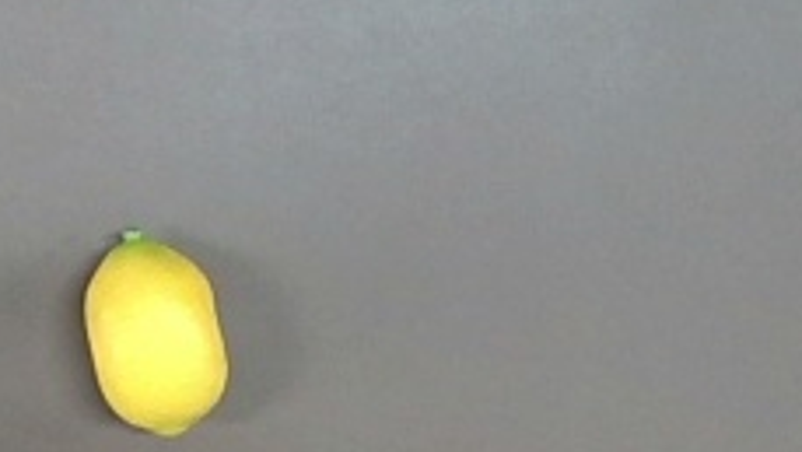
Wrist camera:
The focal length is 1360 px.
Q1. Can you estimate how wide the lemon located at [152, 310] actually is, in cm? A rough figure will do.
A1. 6 cm

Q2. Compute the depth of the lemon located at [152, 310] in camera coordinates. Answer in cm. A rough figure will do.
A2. 59 cm

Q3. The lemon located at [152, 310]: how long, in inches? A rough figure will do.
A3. 4 in

